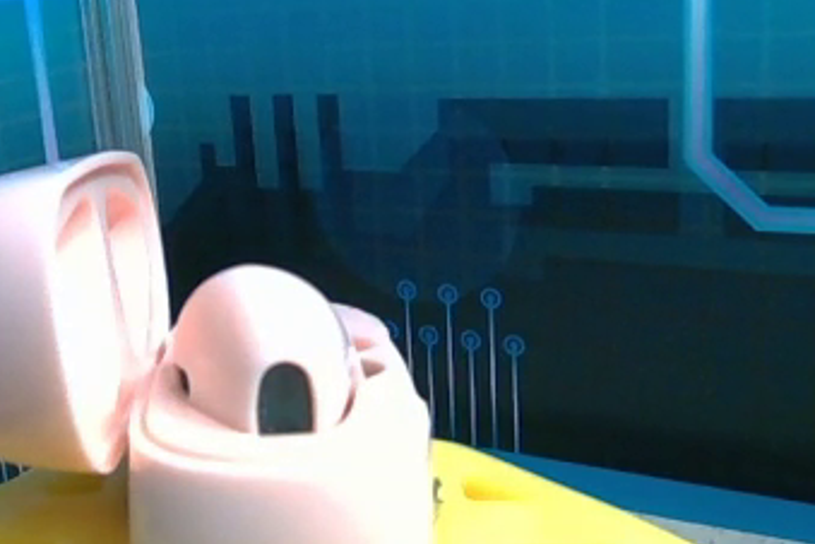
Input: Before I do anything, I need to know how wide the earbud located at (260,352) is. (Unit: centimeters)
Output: approximately 1.3 cm
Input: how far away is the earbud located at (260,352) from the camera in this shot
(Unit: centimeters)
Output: approximately 6.2 cm
